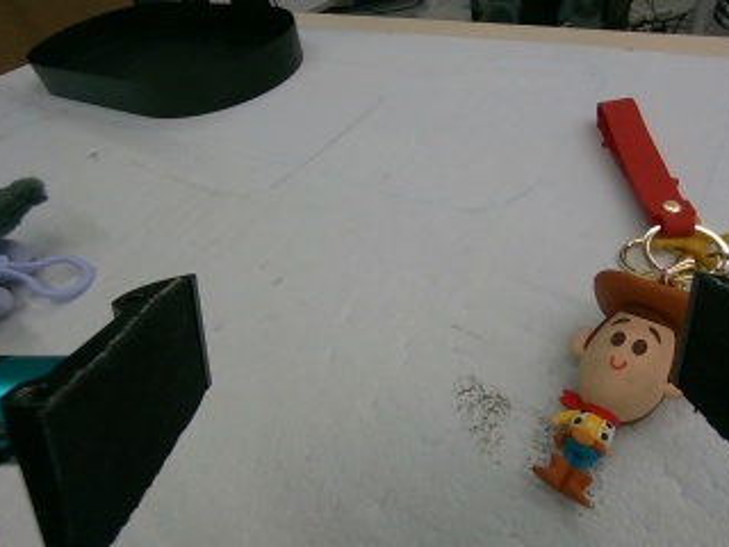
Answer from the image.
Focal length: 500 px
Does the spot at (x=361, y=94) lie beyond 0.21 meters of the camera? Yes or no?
yes
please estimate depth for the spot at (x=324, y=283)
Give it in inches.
8.5 inches
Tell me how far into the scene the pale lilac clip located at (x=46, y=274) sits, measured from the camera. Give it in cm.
26.2 centimeters
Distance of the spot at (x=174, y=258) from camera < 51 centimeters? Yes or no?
yes
